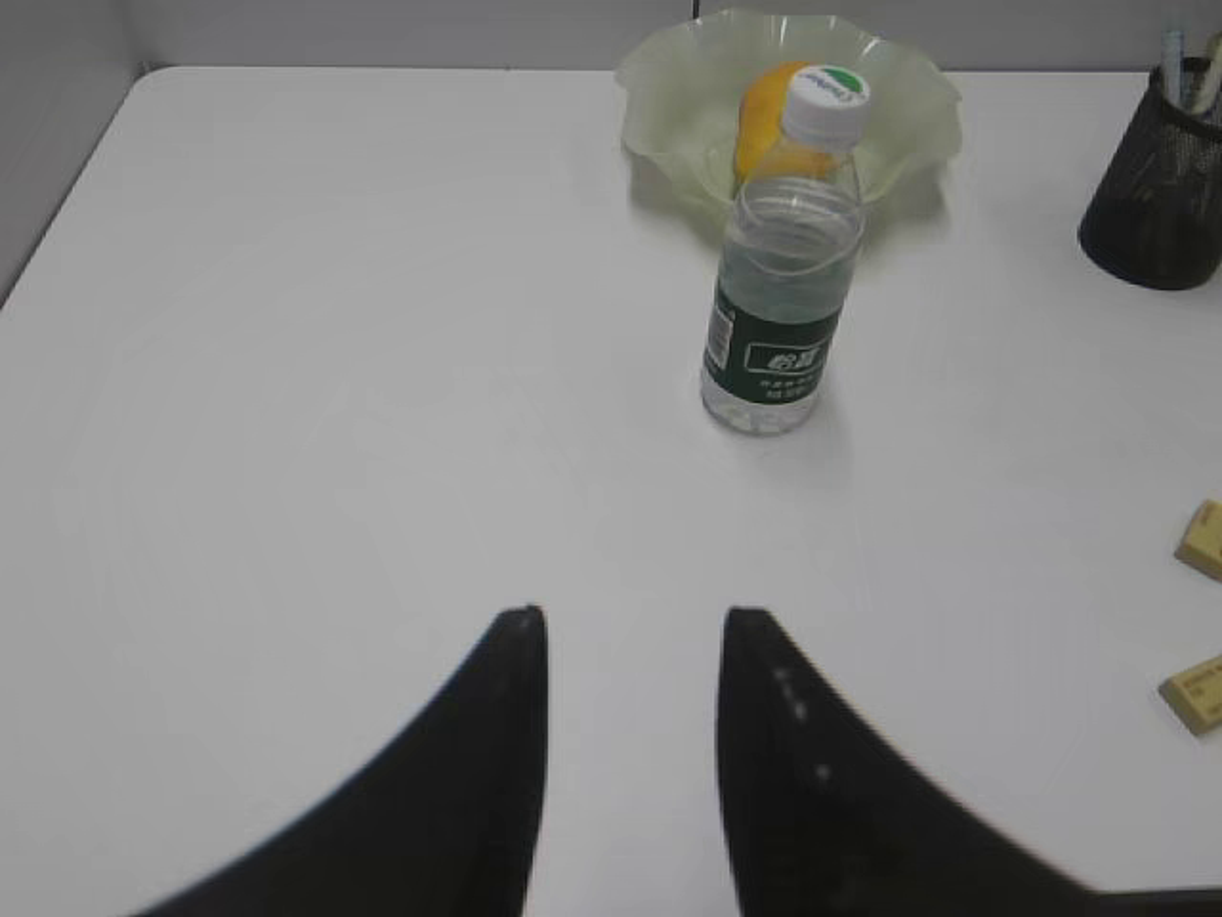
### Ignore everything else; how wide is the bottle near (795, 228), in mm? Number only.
53

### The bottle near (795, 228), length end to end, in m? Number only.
0.168

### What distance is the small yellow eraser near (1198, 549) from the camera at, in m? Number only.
0.405

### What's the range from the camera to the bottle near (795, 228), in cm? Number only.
37.2

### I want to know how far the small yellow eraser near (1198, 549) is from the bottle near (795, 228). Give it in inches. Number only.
8.8

